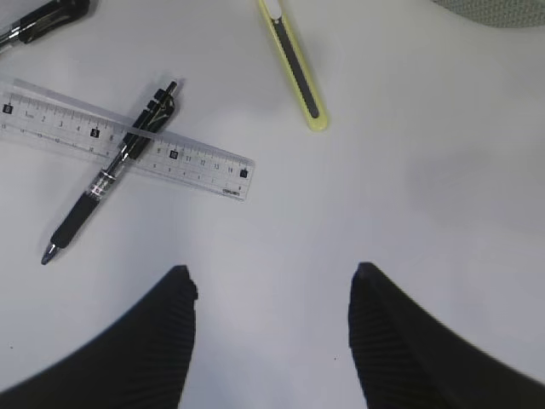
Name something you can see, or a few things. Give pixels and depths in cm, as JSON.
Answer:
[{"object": "pen", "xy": [111, 171], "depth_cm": 27.6}, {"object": "yellow knife", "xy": [294, 68], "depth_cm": 28.9}, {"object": "ruler", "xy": [128, 141], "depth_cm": 27.4}]

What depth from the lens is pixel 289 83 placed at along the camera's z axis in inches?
11.67

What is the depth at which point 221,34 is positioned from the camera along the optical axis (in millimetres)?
287

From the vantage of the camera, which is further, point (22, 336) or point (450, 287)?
point (450, 287)

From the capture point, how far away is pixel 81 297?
0.288m

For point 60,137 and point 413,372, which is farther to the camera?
point 60,137

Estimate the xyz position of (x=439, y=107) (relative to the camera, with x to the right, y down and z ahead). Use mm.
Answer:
(123, -60, 313)

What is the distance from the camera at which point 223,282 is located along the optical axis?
0.302 metres

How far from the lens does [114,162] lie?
275mm

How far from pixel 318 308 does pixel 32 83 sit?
0.250 metres

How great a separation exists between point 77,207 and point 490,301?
31.3 cm

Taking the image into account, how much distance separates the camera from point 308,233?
30.8cm

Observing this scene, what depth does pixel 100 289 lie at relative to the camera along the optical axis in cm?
29.0

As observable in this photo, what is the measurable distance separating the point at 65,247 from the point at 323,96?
0.206m

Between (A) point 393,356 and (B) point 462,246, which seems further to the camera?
(B) point 462,246

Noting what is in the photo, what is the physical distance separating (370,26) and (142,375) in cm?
28.7

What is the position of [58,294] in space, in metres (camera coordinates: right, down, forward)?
(-0.147, 0.072, 0.286)

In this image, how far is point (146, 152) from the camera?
28.2cm
